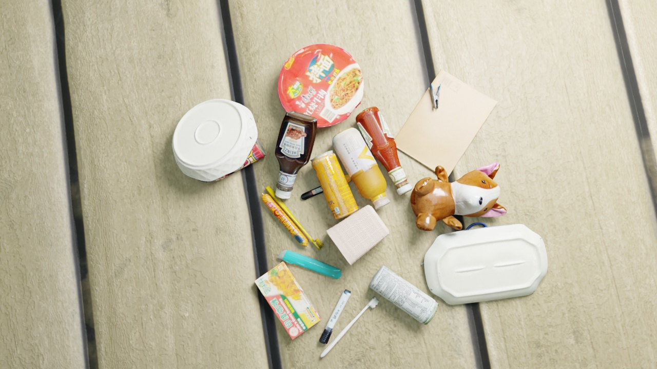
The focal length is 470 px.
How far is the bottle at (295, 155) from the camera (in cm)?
104.6
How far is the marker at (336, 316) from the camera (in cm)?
105.0
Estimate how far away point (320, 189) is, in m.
1.07
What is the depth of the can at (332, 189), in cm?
104.1
